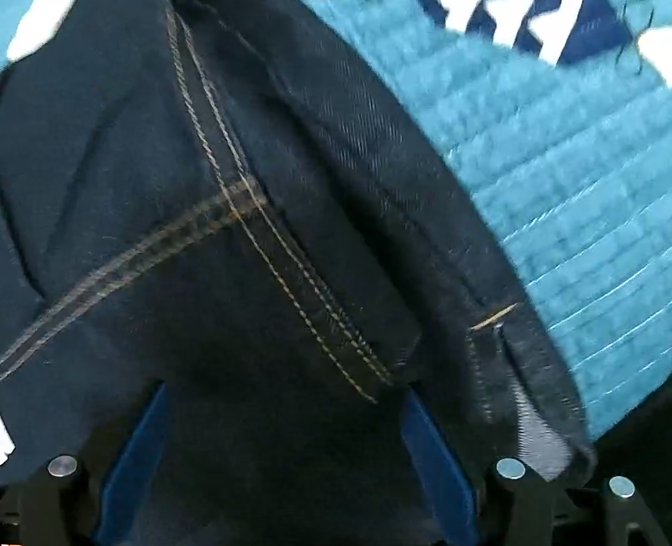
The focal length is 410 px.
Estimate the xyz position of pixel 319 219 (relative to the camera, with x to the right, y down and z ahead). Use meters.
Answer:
(-0.005, -0.017, 0.129)

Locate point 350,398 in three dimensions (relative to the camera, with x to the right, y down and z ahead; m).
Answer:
(0.005, 0.040, 0.128)

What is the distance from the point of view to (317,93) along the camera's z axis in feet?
0.424

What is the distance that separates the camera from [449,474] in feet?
0.256

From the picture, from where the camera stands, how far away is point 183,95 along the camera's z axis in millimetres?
136

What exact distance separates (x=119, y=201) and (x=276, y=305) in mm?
75

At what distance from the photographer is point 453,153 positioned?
0.476ft

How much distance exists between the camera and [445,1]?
145mm

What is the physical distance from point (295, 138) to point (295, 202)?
2.2 cm

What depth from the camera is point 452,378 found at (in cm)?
12.5

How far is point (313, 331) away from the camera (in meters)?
0.130

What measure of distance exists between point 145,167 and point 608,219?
18.1 cm

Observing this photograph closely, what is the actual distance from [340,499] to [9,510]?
4.25 inches

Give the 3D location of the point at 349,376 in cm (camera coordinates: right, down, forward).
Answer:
(0.5, 3.3, 12.9)

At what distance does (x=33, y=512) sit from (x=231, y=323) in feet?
0.296

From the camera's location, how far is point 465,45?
0.144 m

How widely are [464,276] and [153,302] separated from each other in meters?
0.107

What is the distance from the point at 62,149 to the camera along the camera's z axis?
149mm
